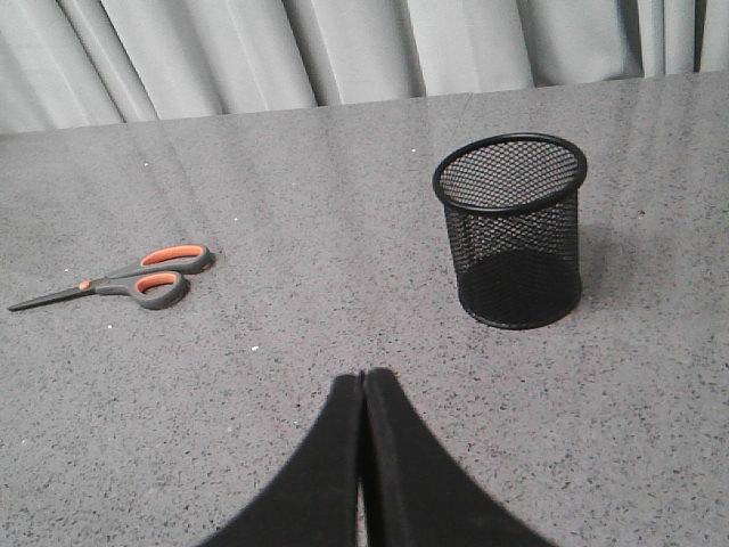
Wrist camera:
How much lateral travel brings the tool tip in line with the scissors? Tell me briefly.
18 cm left or so.
